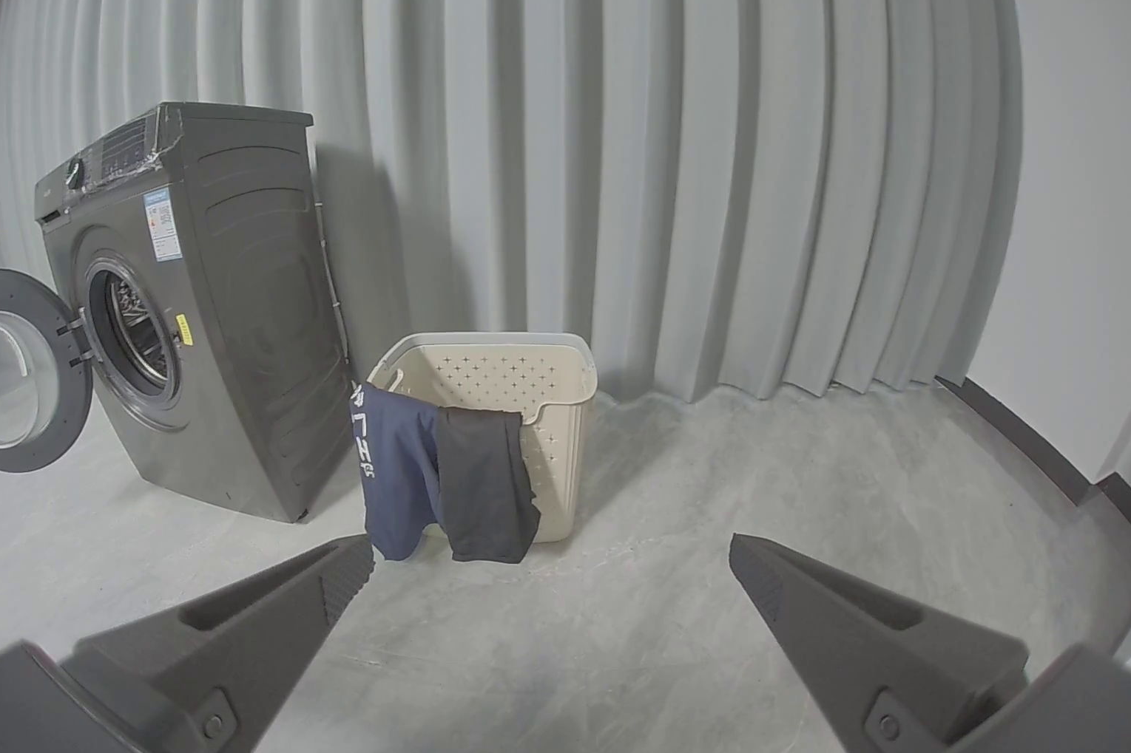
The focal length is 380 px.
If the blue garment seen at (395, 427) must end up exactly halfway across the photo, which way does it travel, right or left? Right
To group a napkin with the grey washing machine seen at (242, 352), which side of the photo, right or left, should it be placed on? Left
